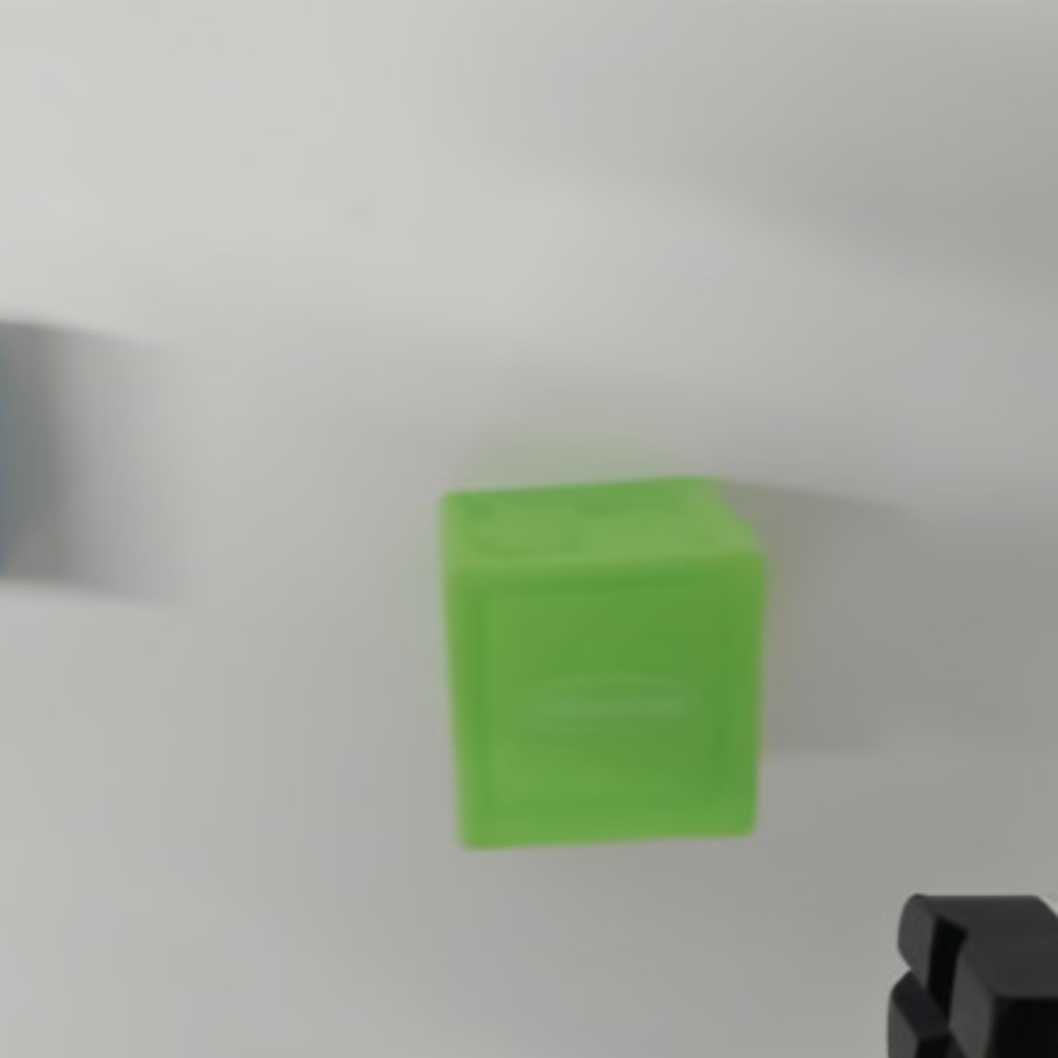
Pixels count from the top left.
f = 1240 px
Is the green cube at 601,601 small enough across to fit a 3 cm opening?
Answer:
No
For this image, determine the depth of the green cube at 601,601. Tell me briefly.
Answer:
Around 21.0 cm.
